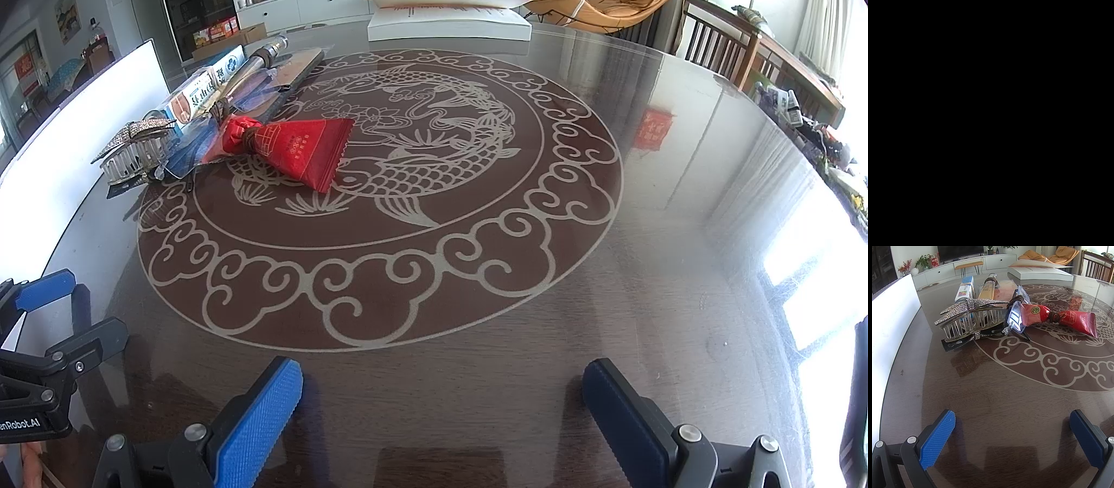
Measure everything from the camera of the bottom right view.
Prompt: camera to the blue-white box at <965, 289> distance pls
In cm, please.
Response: I'd estimate 20.7 cm.

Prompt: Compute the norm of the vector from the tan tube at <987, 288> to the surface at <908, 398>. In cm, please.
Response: About 23.6 cm, straight-line.

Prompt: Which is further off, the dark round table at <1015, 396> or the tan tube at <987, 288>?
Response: The tan tube is more distant.

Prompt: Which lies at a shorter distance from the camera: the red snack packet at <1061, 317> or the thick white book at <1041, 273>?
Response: The red snack packet, by the look of it.

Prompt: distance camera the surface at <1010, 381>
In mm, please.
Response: Depth: 135 mm.

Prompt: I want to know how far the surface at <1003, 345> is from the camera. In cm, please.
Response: Its depth is about 16.9 cm.

